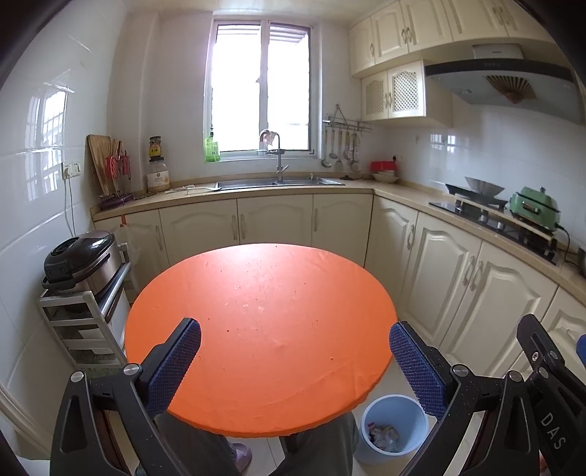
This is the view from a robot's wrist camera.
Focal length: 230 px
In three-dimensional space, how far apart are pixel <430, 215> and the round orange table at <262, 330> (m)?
About 1.06 metres
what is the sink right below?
the sink is right below the window.
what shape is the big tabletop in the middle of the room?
round, like a circle
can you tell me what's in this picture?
it's a kitchen with cream cabinets along the walls, a sink under a window, a stove on the right and an orange table in the middle, with gripper parts showing at the edges.
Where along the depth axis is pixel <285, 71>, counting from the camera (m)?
About 1.50 metres
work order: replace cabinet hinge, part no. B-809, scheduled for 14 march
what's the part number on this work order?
the part number is B-809.
